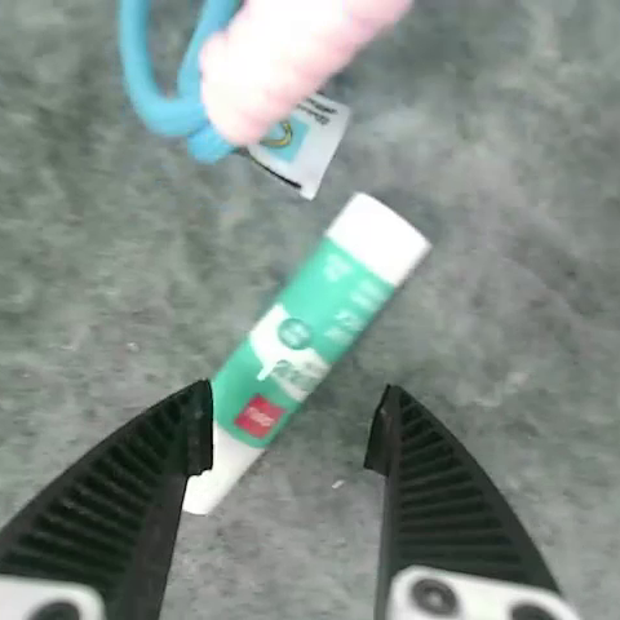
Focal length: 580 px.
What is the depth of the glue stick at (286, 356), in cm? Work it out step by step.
Physical span ≈ 2.0 cm
Edges: (252, 329), (318, 383)
Apparent span = √((318 − 252)² + (383 − 329)²) = 85 px
Distance from the camera = focal length × physical span / apparent span = 580 × 2.0 / 85 = 13.6 cm
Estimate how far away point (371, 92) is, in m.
0.14
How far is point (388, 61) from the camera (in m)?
0.14
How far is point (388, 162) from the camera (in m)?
0.14
